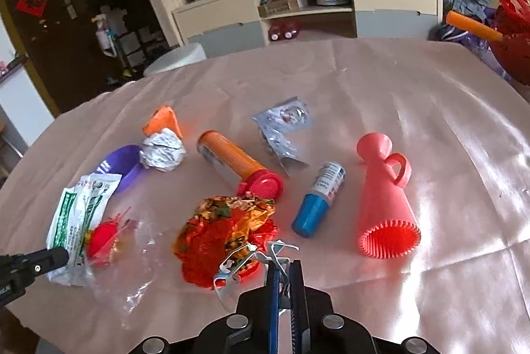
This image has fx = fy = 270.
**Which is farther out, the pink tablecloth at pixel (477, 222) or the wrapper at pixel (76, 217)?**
wrapper

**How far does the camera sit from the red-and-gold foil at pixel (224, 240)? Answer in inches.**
5.8

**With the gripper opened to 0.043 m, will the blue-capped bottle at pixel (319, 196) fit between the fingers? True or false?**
true

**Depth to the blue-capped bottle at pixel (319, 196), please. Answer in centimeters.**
17.6

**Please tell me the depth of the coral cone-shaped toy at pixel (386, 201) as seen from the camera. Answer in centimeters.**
14.4

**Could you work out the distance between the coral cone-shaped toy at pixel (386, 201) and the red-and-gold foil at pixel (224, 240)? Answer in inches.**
3.7

